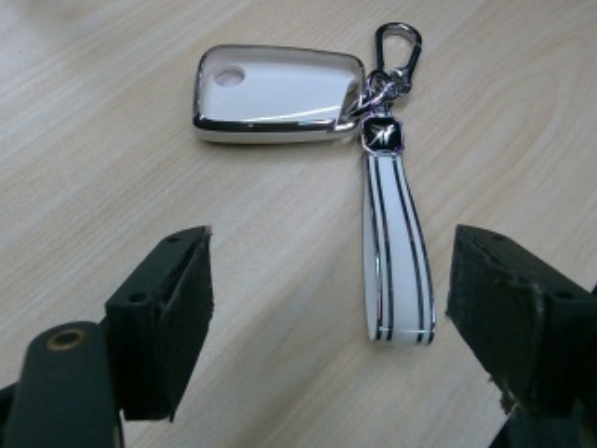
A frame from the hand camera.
the spot at [176, 258] camera range (cm): 8.1
lens-to-slick key-fob strap at [396, 247] distance (cm): 12.7
the spot at [125, 249] depth value (cm): 14.5
nearer of the spot at [469, 99] and the spot at [181, 378]: spot at [181, 378]
distant one of the spot at [584, 357], the spot at [327, 391]: spot at [327, 391]
viewer distance to the spot at [293, 155] (cm): 16.3
